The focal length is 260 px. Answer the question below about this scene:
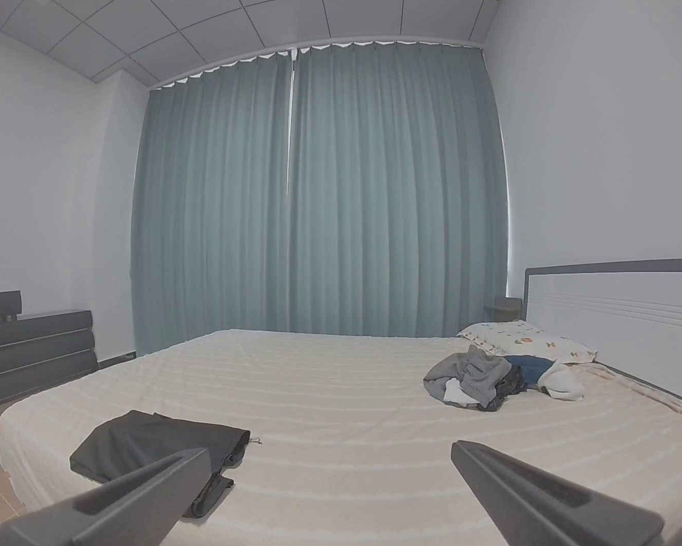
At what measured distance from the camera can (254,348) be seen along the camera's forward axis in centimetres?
123.1

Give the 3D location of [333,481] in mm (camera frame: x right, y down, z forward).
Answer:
(-9, 329, 343)

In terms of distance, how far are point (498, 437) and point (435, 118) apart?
86.20 inches

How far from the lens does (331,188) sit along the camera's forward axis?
1.996 m

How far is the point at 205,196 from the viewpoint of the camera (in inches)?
83.29

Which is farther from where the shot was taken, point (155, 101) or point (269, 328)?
point (155, 101)

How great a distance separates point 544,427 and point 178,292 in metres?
2.533

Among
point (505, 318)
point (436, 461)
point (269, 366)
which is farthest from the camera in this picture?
point (505, 318)

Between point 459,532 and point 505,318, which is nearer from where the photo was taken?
point 459,532

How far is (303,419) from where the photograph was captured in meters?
0.552

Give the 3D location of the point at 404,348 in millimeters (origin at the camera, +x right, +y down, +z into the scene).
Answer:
(331, 379, 1308)

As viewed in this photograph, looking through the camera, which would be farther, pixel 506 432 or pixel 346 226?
pixel 346 226

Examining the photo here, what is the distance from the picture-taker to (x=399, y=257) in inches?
75.68

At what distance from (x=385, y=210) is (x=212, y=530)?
1.956 m

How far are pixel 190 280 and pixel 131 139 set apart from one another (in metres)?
1.645

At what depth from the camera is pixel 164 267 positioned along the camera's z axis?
6.980 ft

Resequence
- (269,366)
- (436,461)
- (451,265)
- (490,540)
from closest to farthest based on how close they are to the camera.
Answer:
(490,540) → (436,461) → (269,366) → (451,265)

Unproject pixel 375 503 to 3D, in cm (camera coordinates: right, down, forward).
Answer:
(5.6, 32.8, 29.5)

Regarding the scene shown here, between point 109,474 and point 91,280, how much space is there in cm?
230.6

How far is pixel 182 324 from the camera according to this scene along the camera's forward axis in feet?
6.865

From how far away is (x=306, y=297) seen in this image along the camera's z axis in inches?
77.91

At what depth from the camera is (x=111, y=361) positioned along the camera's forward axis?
1815mm

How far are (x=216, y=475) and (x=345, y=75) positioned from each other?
265.0 cm
